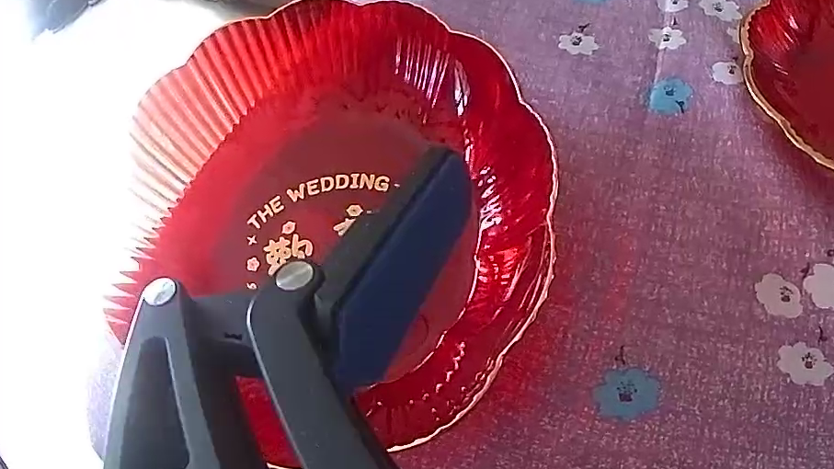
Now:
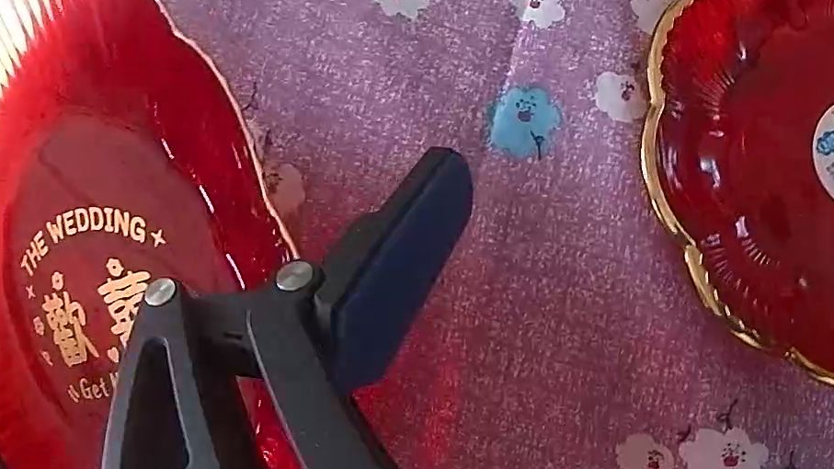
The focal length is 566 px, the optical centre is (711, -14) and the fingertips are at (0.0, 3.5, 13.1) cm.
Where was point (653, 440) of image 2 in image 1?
[782, 278]
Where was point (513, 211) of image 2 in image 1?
[669, 141]
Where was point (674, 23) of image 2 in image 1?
[749, 25]
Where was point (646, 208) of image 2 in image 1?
[756, 123]
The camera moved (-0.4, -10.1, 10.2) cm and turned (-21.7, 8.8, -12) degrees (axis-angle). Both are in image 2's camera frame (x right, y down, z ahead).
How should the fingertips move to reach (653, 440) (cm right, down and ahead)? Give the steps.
In image 1: (782, 278)
Lens distortion: too large to triangulate
Depth ≈ 12.6 cm
Right of the camera ≈ -1.7 cm
Down from the camera ≈ 13.3 cm
From the fingertips = (right, down, depth) - fingertips = (-1.7, 13.3, 12.6) - (0.0, 3.5, 13.1) = (-1.7, 9.8, -0.5) cm
Between the fingers? no
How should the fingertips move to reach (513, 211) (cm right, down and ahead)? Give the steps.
In image 1: (669, 141)
Lens distortion: large, but it has little effect on this depth
With the camera's turn undone = (669, 141) rotated by (21.7, -8.8, 12) degrees = (573, -96)
Shift in y = -96 - 211 = -307 px
Pixels from centre = -96 - (-14) = -82 px
Depth = (focal length · move down - pixels from centre · move ahead) / shift = (566 · (-10.1) - (-82) · 10.2) / (-307) = (-5716.6 - (-836.4)) / (-307) = -4880.2 / (-307) = 15.9 cm
Right of the camera ≈ -6.2 cm
Down from the camera ≈ 7.0 cm
From the fingertips = (right, down, depth) - fingertips = (-6.2, 7.0, 15.9) - (0.0, 3.5, 13.1) = (-6.2, 3.5, 2.8) cm
Between the fingers? no
